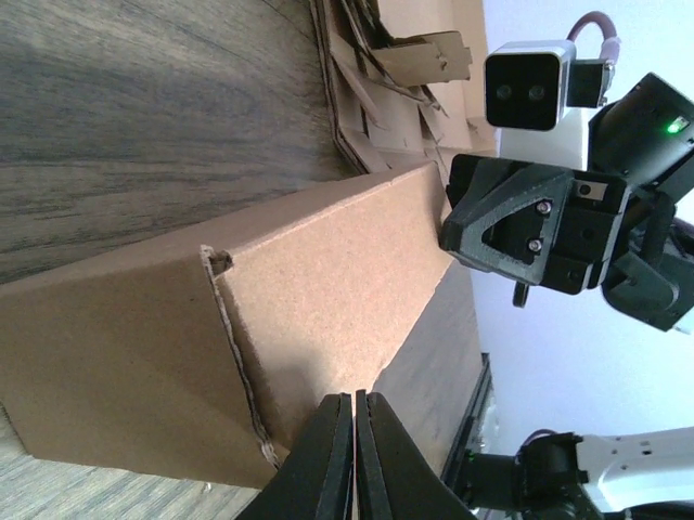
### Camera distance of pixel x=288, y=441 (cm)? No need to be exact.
8 centimetres

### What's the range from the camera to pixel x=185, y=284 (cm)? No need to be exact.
7 centimetres

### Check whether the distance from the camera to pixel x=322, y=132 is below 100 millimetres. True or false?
False

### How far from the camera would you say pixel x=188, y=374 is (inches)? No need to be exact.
3 inches

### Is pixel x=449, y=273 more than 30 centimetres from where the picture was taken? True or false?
True

